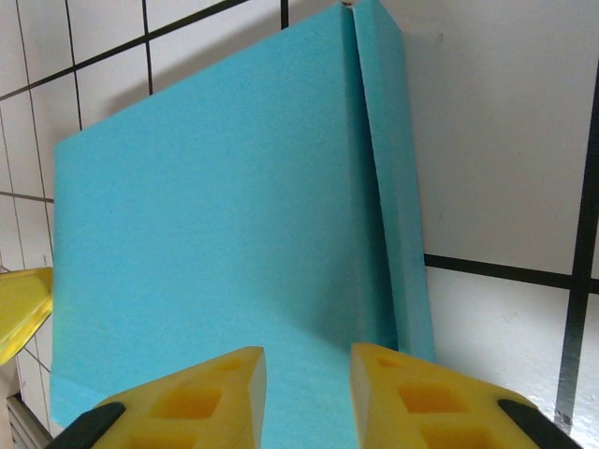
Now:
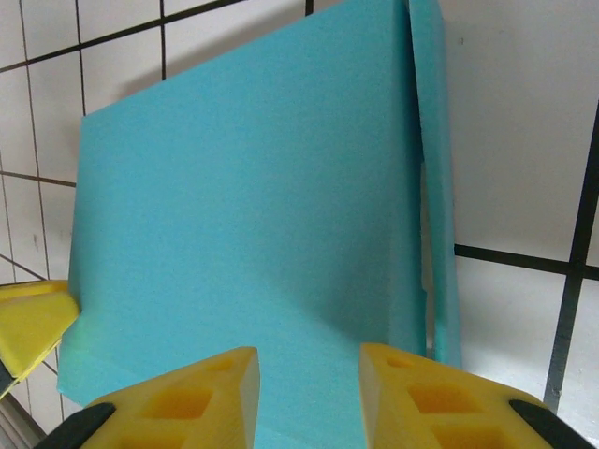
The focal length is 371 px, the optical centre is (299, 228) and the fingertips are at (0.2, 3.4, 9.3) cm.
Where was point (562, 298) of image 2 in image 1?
[566, 314]
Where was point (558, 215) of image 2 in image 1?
[555, 225]
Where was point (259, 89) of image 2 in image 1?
[234, 106]
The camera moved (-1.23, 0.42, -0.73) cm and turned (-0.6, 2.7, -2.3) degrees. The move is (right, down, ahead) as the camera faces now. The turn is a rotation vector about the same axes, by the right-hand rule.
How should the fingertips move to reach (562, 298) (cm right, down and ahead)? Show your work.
Match in image 1: (566, 314)
Lens distortion: small
With the camera's turn undone = (566, 314) rotated by (0.6, -2.7, 2.3) degrees = (536, 317)
Parallax in x = 536 - 562 = -26 px
Pixels from centre = 536 - 299 = 237 px
Depth = (focal length × move right - pixels from centre × move ahead) / parallax = (371 × (-1.23) - 237 × (-0.73)) / (-26) = (-456.33 - (-173.01)) / (-26) = -283.32 / (-26) = 10.9 cm
Right of the camera = (x - centre x) × depth / focal length = (562 - 299) × 10.9 / 371 = 7.7 cm
Down from the camera = (y - centre y) × depth / focal length = (298 - 228) × 10.9 / 371 = 2.1 cm
Offset = (right, down, depth) - fingertips = (7.7, 2.1, 10.9) - (0.2, 3.4, 9.3) = (7.5, -1.3, 1.6) cm
Between the fingers? no
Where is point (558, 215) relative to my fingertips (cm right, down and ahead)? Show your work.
Match in image 1: (555, 225)
Lens distortion: small
With the camera's turn undone = (555, 225) rotated by (0.6, -2.7, 2.3) degrees = (530, 231)
Parallax in x = 530 - 558 = -28 px
Pixels from centre = 530 - 299 = 231 px
Depth = (focal length × move right - pixels from centre × move ahead) / parallax = (371 × (-1.23) - 231 × (-0.73)) / (-28) = (-456.33 - (-168.63)) / (-28) = -287.7 / (-28) = 10.3 cm
Right of the camera = (x - centre x) × depth / focal length = (558 - 299) × 10.3 / 371 = 7.2 cm
Down from the camera = (y - centre y) × depth / focal length = (215 - 228) × 10.3 / 371 = -0.4 cm
Offset = (right, down, depth) - fingertips = (7.2, -0.4, 10.3) - (0.2, 3.4, 9.3) = (7.0, -3.8, 1.0) cm
Between the fingers? no
